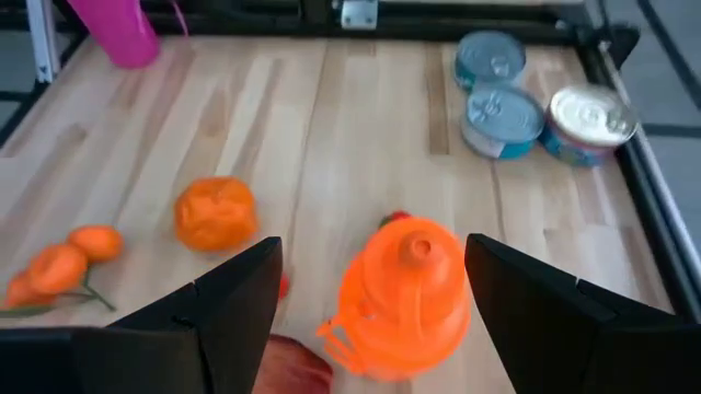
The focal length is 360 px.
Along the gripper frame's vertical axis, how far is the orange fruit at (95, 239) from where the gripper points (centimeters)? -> In the gripper's frame, the vertical correction needed to align with the orange fruit at (95, 239) is 9.6 cm down.
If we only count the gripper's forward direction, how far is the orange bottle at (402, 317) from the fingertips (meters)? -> Close to 0.026 m.
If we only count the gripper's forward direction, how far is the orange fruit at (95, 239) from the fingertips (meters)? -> Close to 0.192 m.
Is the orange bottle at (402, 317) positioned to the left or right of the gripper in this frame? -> Should be right.
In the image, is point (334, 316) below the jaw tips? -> Yes.
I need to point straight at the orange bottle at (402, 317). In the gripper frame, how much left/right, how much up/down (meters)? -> It's 0.012 m to the right and 0.045 m down in the gripper's frame.
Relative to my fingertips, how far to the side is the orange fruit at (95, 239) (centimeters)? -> My estimate is 24.2 cm to the left.
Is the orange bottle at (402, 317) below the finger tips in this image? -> Yes.
